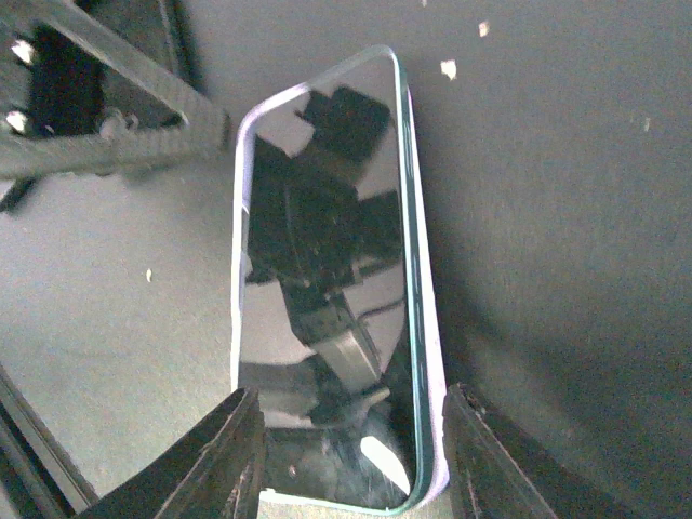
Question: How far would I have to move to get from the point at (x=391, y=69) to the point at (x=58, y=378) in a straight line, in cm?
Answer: approx. 23.1 cm

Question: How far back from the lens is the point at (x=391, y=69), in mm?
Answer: approx. 142 mm

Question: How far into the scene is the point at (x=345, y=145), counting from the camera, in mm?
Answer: approx. 144 mm

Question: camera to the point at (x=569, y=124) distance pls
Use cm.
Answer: approx. 12.9 cm

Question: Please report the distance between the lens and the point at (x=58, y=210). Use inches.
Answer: approx. 10.6 in

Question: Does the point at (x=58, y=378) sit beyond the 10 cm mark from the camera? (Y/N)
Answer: Y

